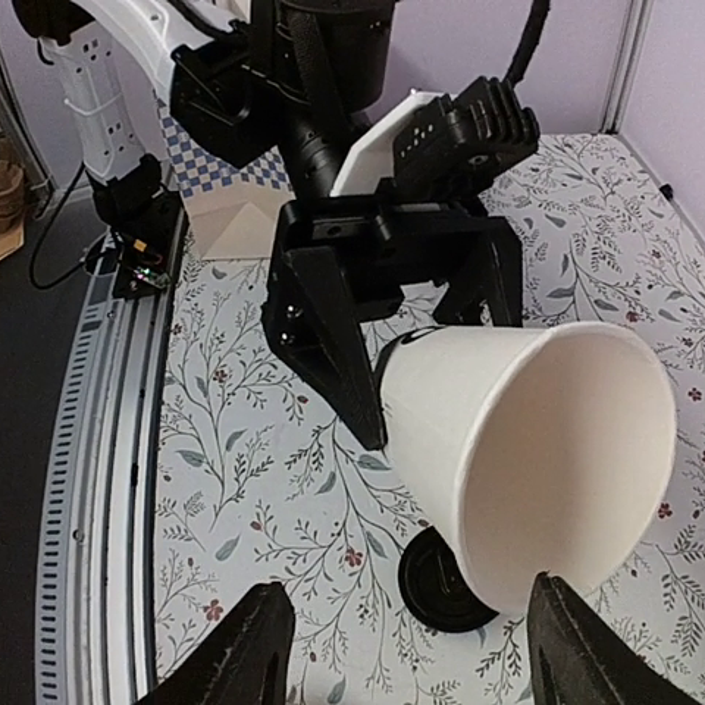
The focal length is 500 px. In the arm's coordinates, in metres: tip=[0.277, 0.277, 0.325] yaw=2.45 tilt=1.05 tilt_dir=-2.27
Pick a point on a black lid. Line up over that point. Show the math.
Black lid: pixel (438, 598)
Going straight down, the gripper lands at: (405, 643)
Offset right in the picture ≈ 0.026 m
Offset up in the picture ≈ 0.034 m
Picture right, in the arm's axes = (cos(yaw), sin(yaw)) = (cos(2.45), sin(2.45)) = (-0.770, 0.638)
Picture up, in the arm's axes = (-sin(yaw), cos(yaw)) = (-0.638, -0.770)
Move = offset right * picture right + offset up * picture up = 0.026 * (-0.770, 0.638) + 0.034 * (-0.638, -0.770) = (-0.042, -0.010) m
New position = tip + move = (0.277, 0.277) + (-0.042, -0.010) = (0.235, 0.267) m
Distance to move = sqrt((-0.042)^2 + (-0.010)^2) = 0.043 m
Already lined up (within 0.02 m)? 0.043 >= 0.02, so no
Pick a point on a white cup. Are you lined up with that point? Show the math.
White cup: pixel (539, 488)
Going straight down, the gripper lands at: (405, 643)
Offset right in the picture ≈ 0.054 m
Offset up in the picture ≈ 0.051 m
Picture right, in the arm's axes = (cos(yaw), sin(yaw)) = (cos(2.45), sin(2.45)) = (-0.770, 0.638)
Picture up, in the arm's axes = (-sin(yaw), cos(yaw)) = (-0.638, -0.770)
Move = offset right * picture right + offset up * picture up = 0.054 * (-0.770, 0.638) + 0.051 * (-0.638, -0.770) = (-0.074, -0.005) m
New position = tip + move = (0.277, 0.277) + (-0.074, -0.005) = (0.203, 0.272) m
Distance to move = sqrt((-0.074)^2 + (-0.005)^2) = 0.074 m
Lined up (within 0.02 m)? 0.074 >= 0.02, so no
